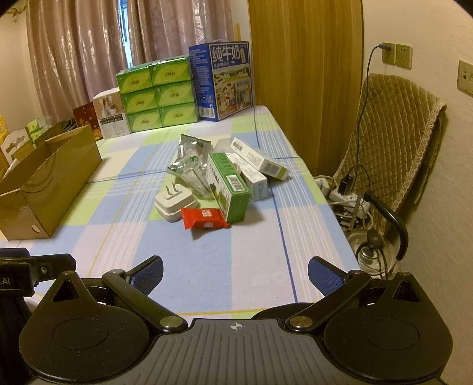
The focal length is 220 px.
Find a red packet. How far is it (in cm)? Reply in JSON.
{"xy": [196, 218], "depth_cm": 31.9}
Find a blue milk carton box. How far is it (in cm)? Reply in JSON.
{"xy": [220, 68], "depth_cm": 62.7}
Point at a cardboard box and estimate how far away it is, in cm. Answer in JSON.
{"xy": [71, 158], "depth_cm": 43.0}
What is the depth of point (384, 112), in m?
0.61
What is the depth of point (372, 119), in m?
0.68
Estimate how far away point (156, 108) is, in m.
0.69
